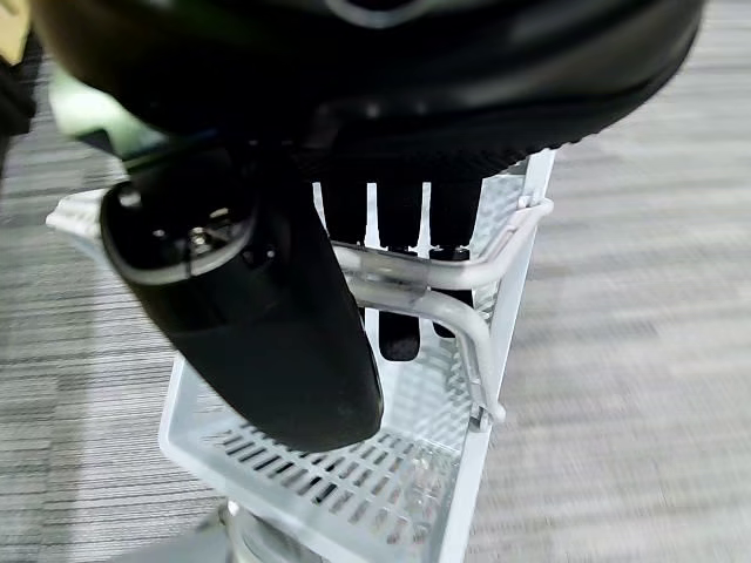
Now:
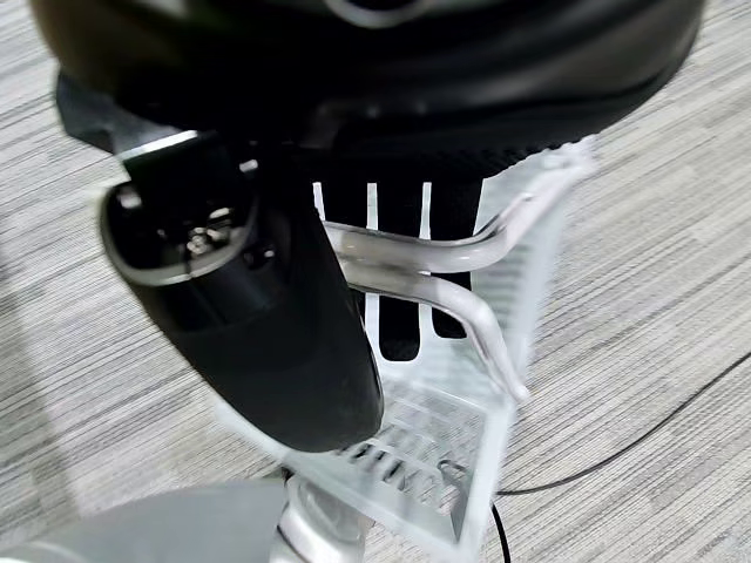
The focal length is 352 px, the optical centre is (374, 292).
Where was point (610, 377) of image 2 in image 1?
[663, 540]
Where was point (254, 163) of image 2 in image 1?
on the gripper
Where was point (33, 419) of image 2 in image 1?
[75, 329]
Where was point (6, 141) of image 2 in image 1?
hidden
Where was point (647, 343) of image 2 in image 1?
[718, 519]
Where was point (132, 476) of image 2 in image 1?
[139, 423]
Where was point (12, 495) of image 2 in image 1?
[28, 393]
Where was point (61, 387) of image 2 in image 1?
[112, 310]
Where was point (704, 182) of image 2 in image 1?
out of view
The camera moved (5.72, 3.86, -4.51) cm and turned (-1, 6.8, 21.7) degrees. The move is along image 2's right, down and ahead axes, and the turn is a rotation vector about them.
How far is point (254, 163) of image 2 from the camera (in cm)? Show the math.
Match in image 1: it moves with the camera, so can't triangulate
Estimated depth ≈ 5.8 cm
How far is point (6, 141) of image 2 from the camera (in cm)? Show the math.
Match in image 1: hidden, so can't triangulate
Estimated depth ≈ 80.4 cm
